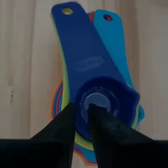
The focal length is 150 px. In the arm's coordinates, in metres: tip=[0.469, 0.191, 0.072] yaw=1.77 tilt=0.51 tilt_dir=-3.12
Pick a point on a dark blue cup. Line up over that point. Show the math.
Dark blue cup: at (107, 100)
Where the gripper would land: (83, 111)
Error right in the picture ≈ 0.021 m
Error up in the picture ≈ 0.009 m
Picture right, in the arm's axes = (cos(yaw), sin(yaw)) = (cos(1.77), sin(1.77)) = (-0.198, 0.980)
Picture up, in the arm's axes = (-sin(yaw), cos(yaw)) = (-0.980, -0.198)
Move = error right · picture right + error up · picture up = 0.021 · (-0.198, 0.980) + 0.009 · (-0.980, -0.198) = (-0.013, 0.019) m
Target = tip + move = (0.469, 0.191) + (-0.013, 0.019) = (0.456, 0.210) m
Length of the move = √((-0.013)² + 0.019²) = 0.023 m
Lined up to begin with (within 0.02 m)? 0.023 ≥ 0.02, so no
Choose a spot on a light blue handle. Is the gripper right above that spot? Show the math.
Light blue handle: at (117, 42)
Where the gripper would land: (83, 111)
Error right in the picture ≈ 0.032 m
Error up in the picture ≈ 0.059 m
Picture right, in the arm's axes = (cos(yaw), sin(yaw)) = (cos(1.77), sin(1.77)) = (-0.198, 0.980)
Picture up, in the arm's axes = (-sin(yaw), cos(yaw)) = (-0.980, -0.198)
Move = error right · picture right + error up · picture up = 0.032 · (-0.198, 0.980) + 0.059 · (-0.980, -0.198) = (-0.064, 0.020) m
Target = tip + move = (0.469, 0.191) + (-0.064, 0.020) = (0.405, 0.211) m
Length of the move = √((-0.064)² + 0.020²) = 0.067 m
Lined up (within 0.02 m)? 0.067 ≥ 0.02, so no
